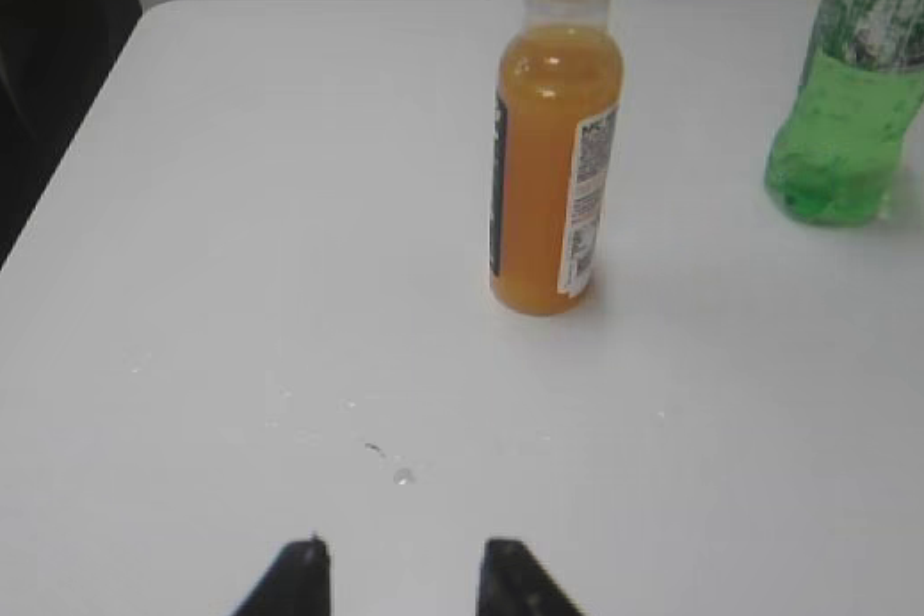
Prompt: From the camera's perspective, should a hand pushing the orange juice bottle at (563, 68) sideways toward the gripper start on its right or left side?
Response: right

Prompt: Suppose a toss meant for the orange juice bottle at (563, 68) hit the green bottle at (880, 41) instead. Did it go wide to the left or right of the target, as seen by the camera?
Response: right

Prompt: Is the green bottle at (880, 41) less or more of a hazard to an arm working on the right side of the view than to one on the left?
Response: more

